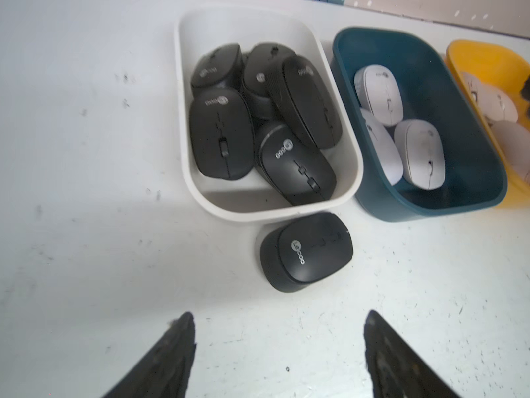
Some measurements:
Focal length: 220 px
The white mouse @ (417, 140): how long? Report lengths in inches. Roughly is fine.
4
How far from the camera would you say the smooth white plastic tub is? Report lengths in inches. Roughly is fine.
11
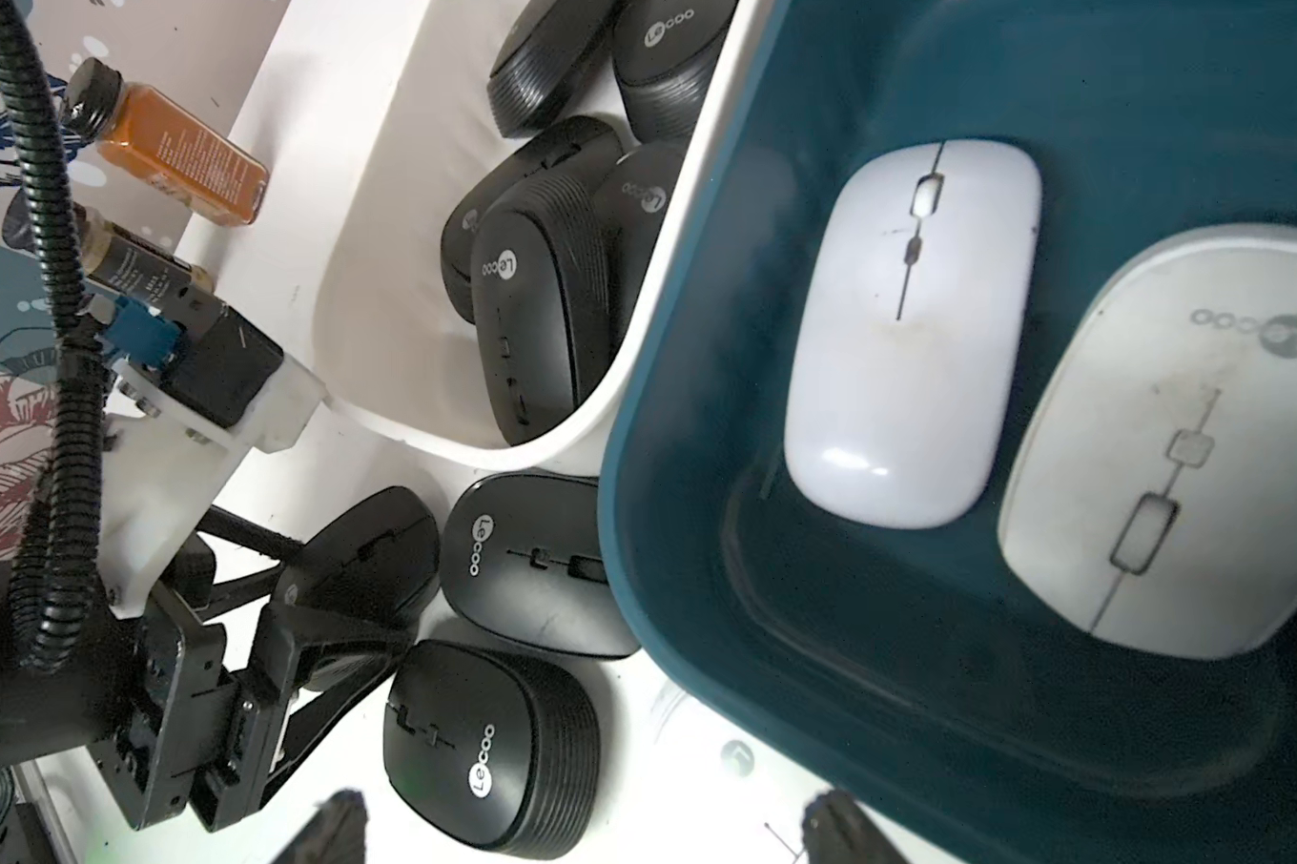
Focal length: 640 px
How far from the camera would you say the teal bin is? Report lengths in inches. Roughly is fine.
7
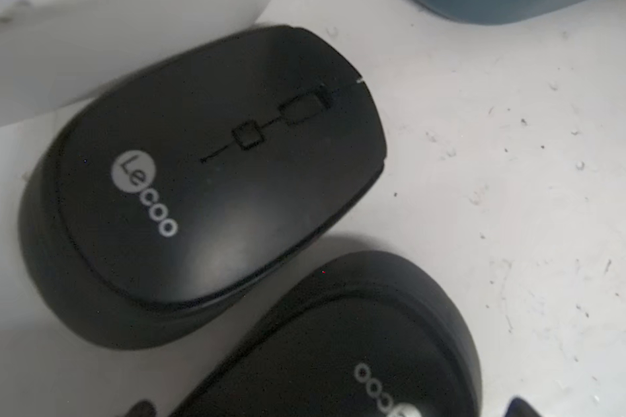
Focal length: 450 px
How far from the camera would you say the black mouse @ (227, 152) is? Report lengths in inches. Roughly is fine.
4
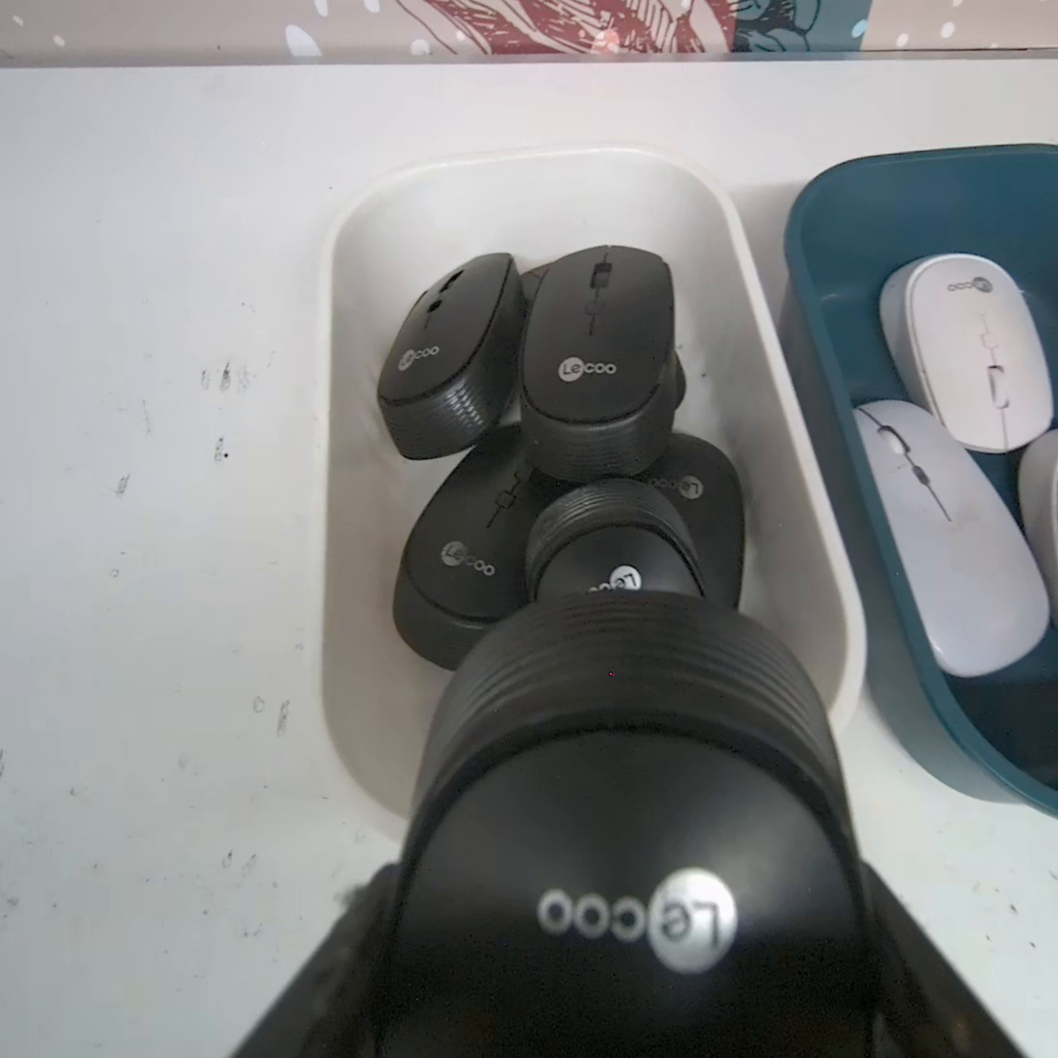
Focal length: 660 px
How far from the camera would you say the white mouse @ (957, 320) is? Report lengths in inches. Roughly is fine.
11
